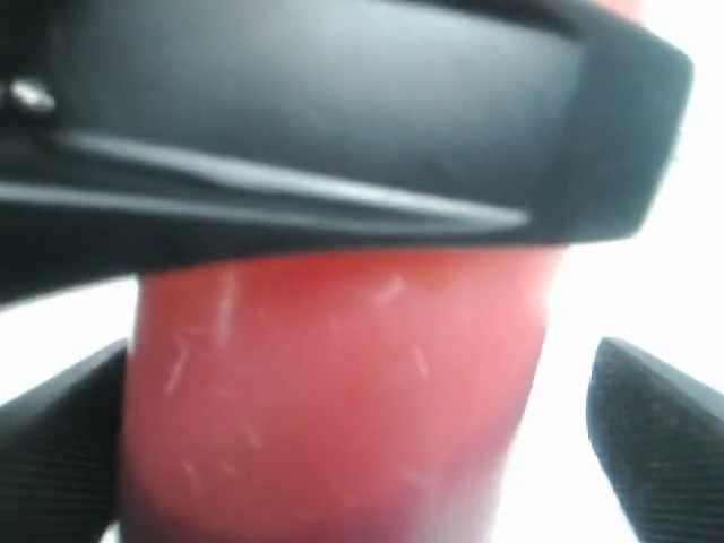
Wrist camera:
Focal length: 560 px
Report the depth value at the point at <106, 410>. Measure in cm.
8.2
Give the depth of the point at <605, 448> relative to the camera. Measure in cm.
8.1
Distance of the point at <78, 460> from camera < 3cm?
no
